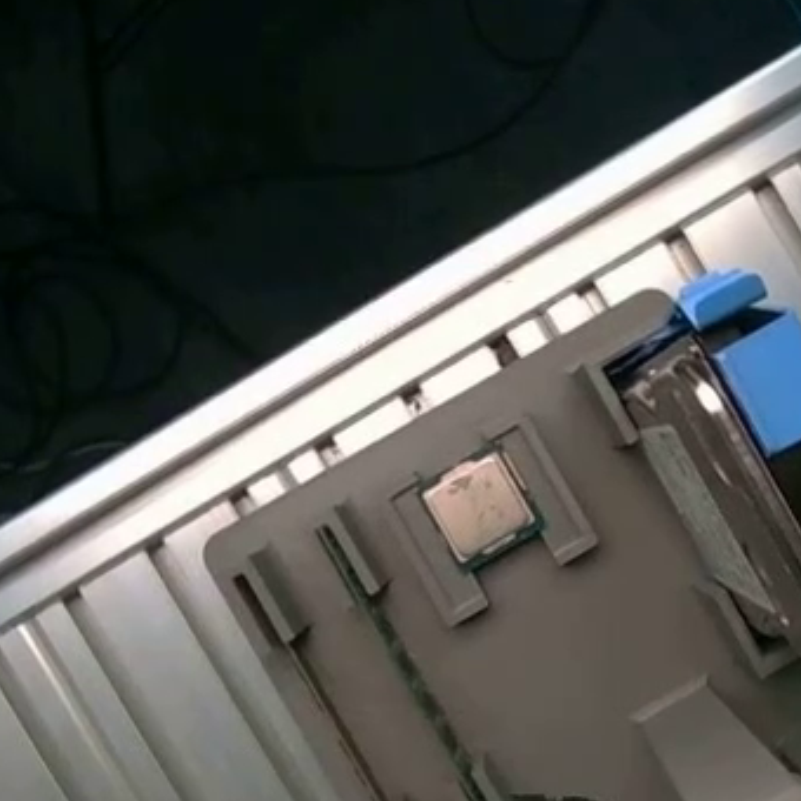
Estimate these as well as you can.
A grasp on the processor chip requires a jaw opening of about 1.3 in.
